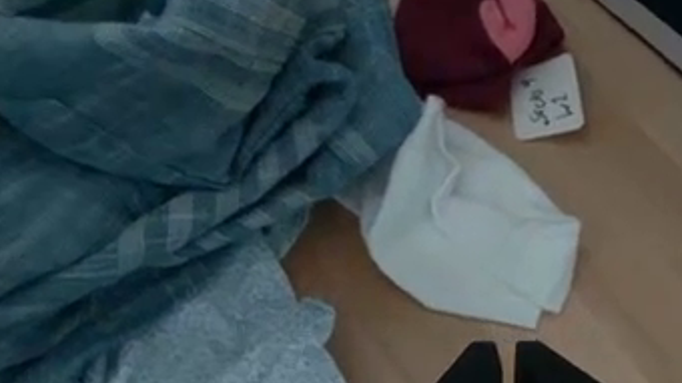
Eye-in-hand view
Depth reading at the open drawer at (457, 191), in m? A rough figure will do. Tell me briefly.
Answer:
The camera can't see the open drawer from here.
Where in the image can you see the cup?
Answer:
I'd need a view that shows the cup, and this one doesn't.
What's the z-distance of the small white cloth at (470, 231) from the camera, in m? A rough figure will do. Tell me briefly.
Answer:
The depth of the small white cloth at (470, 231) is 0.29 meters.
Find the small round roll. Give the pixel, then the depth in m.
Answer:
There isn't a small round roll in this view.
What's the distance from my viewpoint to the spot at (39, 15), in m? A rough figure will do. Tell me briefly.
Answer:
The camera sees the spot at (39, 15) at a depth of 0.23 meters.
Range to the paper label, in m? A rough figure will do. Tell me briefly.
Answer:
The paper label appears at a camera distance of 0.34 meters.
